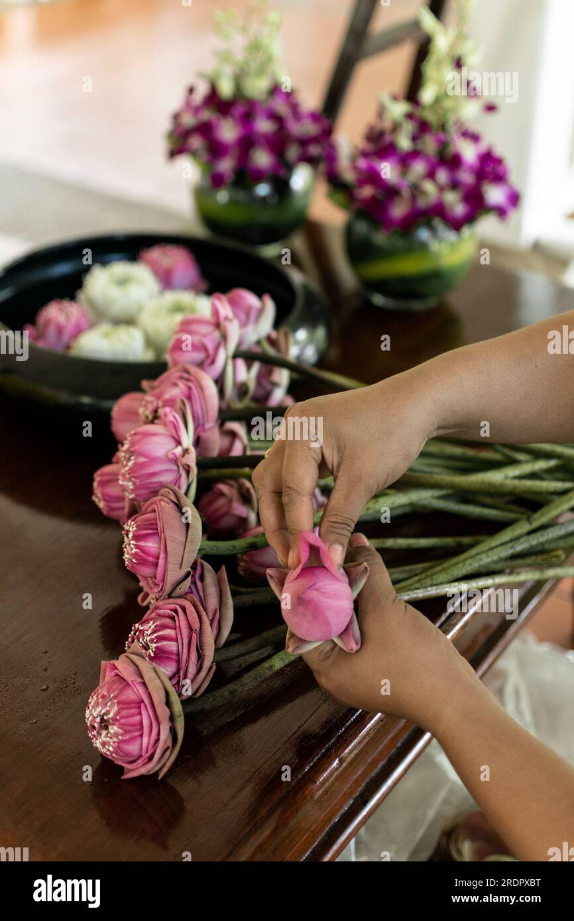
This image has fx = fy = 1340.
The longest visible dimension of the green glass vase at (408, 261) is 0.14 metres.
Along the camera's viewing axis, the green glass vase at (408, 261) is 1.58 metres out.
